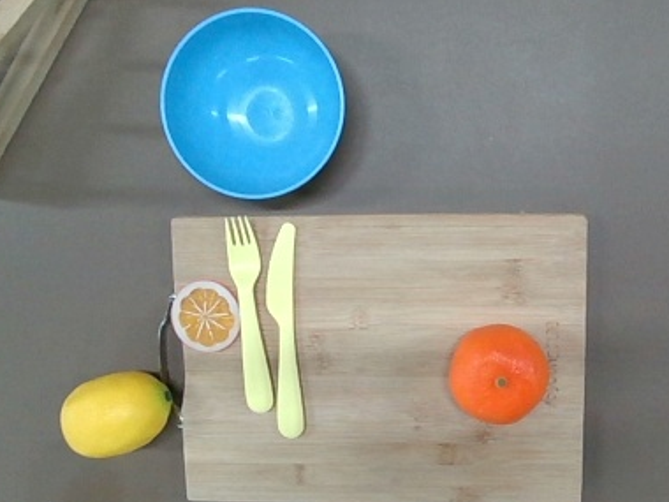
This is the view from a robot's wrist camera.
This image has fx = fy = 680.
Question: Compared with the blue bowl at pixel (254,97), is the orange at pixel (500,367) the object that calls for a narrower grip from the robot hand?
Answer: yes

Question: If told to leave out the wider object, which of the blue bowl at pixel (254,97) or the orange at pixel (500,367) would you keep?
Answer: the orange

